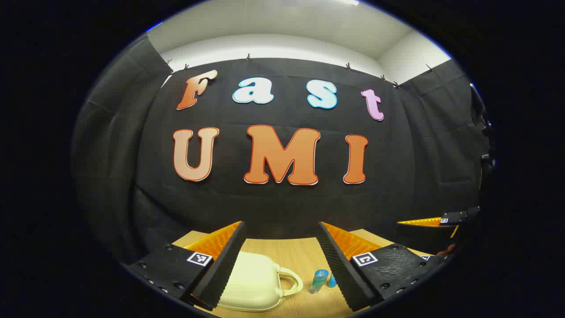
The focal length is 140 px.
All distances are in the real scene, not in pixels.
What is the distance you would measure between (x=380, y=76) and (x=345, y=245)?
119.2cm

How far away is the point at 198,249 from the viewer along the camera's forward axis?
69mm

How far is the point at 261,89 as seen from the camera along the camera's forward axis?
1.950 feet

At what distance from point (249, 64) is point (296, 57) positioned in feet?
0.930

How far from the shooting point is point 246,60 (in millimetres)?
605

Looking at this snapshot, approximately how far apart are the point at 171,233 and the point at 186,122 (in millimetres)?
711

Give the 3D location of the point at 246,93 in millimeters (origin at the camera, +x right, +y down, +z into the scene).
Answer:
(-167, -347, 589)

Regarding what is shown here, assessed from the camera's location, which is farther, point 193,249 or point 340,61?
point 340,61

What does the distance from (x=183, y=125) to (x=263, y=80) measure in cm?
47.1

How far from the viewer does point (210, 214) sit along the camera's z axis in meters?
0.554

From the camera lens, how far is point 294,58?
0.634m

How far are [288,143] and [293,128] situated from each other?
0.249ft

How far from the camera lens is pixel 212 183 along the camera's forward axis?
56.4 centimetres

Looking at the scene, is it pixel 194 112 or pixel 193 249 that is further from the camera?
pixel 194 112

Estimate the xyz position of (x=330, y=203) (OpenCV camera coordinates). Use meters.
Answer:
(0.220, 0.228, 0.590)

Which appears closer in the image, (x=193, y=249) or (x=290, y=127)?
(x=193, y=249)

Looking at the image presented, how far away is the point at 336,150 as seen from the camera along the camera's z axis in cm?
60.4

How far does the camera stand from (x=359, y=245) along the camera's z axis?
79mm

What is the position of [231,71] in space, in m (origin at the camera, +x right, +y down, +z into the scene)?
(-0.273, -0.537, 0.597)

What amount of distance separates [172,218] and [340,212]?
0.881 meters

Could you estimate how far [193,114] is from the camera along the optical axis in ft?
1.877
